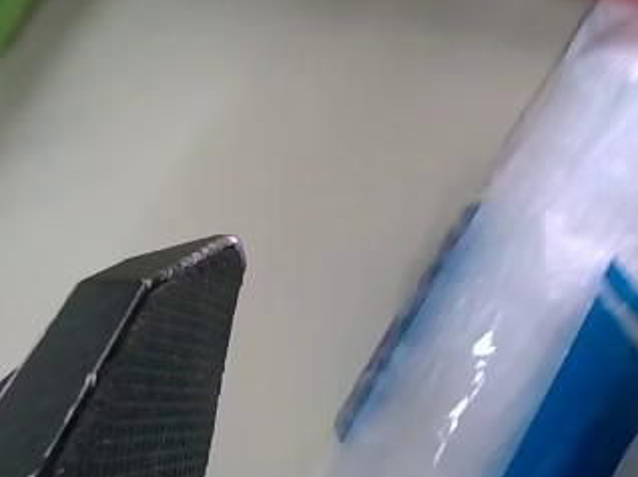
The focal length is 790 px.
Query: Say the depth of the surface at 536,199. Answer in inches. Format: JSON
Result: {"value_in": 4.2}
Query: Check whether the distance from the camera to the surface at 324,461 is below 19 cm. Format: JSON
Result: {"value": true}
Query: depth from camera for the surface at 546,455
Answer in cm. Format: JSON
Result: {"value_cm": 9.9}
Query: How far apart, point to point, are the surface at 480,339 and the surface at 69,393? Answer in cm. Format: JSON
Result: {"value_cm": 5.8}
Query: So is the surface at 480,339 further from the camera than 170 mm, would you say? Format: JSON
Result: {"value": false}
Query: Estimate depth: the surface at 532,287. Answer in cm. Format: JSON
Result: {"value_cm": 10.3}
